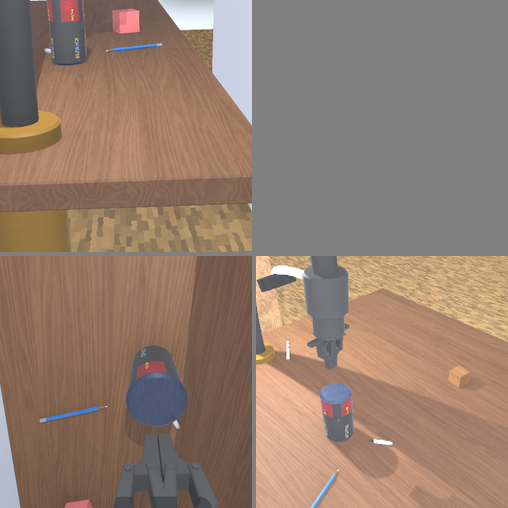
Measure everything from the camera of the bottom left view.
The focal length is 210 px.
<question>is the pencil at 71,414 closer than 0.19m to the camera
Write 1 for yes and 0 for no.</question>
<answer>0</answer>
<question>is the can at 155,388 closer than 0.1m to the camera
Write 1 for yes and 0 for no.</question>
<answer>0</answer>
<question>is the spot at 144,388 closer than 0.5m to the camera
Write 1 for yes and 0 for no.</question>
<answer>1</answer>
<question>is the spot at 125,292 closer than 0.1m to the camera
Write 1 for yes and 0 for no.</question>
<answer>0</answer>
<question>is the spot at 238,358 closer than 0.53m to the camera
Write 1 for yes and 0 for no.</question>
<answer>1</answer>
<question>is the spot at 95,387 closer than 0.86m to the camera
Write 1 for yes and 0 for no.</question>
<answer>1</answer>
